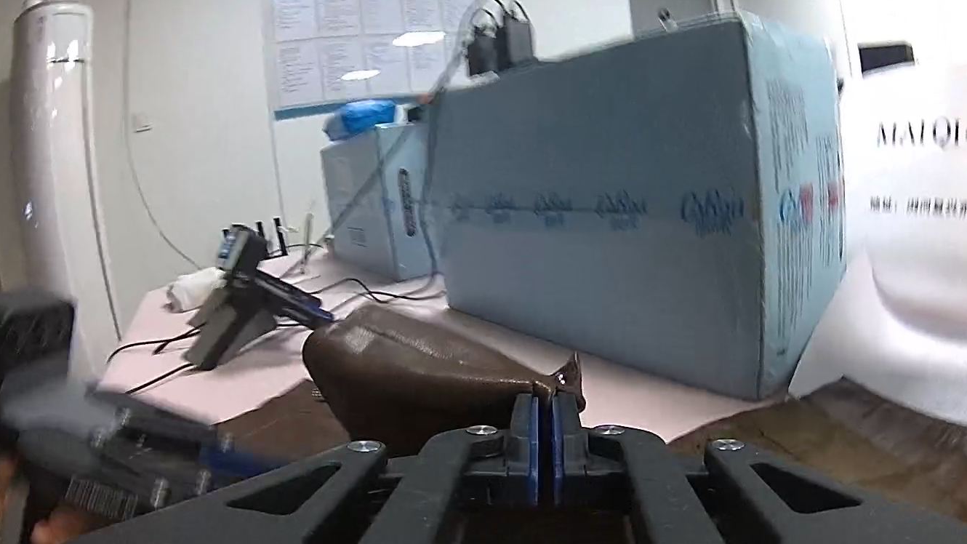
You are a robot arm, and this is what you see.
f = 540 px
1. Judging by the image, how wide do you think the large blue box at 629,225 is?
Just about 27.1 cm.
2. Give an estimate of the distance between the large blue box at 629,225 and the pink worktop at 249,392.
roughly 41.3 cm
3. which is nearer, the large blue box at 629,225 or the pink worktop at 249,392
The large blue box is closer.
